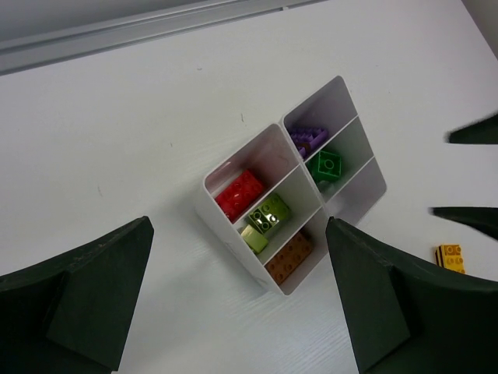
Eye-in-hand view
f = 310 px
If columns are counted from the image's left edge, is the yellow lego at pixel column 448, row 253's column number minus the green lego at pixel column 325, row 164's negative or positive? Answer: positive
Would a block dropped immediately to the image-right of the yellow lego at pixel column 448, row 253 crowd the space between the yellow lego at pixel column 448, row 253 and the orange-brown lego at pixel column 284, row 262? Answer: no
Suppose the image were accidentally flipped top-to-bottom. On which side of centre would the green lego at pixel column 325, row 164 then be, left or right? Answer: right
